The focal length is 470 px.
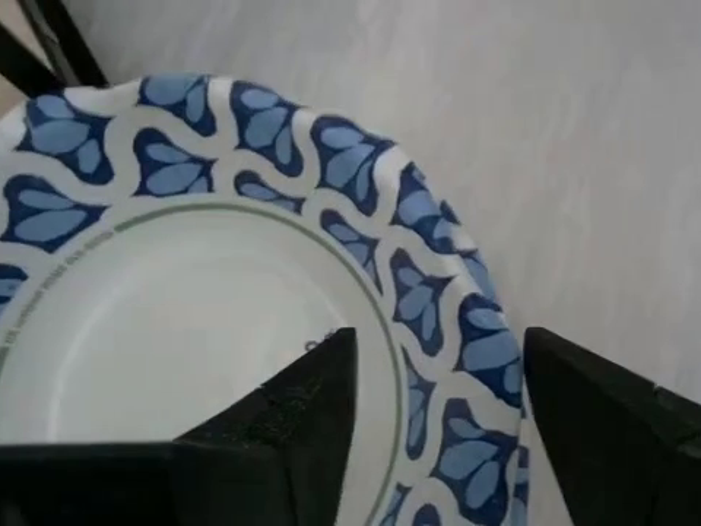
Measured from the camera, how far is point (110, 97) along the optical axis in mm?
138

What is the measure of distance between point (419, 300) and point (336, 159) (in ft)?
0.147

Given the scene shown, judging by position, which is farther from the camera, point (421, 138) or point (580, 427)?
point (421, 138)

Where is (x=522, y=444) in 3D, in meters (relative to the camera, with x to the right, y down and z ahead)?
(0.040, 0.042, 0.105)

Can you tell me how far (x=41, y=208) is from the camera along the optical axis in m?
0.150

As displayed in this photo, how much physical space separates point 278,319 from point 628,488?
0.397 ft

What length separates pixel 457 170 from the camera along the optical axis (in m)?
0.179

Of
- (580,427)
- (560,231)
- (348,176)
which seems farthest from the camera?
(560,231)

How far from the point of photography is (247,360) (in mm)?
162

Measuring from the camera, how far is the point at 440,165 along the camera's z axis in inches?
7.09

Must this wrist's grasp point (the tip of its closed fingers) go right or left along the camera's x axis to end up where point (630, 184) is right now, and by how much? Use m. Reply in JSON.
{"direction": "right", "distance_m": 0.084}

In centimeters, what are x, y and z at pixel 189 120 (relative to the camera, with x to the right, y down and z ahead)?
(-4.6, -4.1, 14.1)

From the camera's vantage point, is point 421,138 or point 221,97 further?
point 421,138

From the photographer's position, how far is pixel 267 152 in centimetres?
14.1

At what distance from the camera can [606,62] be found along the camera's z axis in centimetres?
18.5

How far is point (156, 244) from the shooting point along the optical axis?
16.3cm

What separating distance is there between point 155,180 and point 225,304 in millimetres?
45

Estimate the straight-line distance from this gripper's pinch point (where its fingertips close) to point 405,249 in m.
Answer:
0.032

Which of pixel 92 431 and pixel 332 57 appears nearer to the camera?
pixel 92 431

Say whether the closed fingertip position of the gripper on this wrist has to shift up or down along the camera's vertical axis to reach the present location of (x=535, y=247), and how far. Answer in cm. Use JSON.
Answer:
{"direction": "up", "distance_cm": 2.6}

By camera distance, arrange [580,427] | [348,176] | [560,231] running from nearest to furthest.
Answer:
[580,427] → [348,176] → [560,231]

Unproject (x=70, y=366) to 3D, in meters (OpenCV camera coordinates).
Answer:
(-0.090, 0.033, 0.161)

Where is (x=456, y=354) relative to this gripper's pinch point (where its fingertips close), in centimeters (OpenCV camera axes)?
(0.5, 0.3, 0.8)

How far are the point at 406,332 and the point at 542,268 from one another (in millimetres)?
63

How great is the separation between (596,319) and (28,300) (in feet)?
0.610

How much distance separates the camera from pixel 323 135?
0.130 m

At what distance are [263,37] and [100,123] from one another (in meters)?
0.095
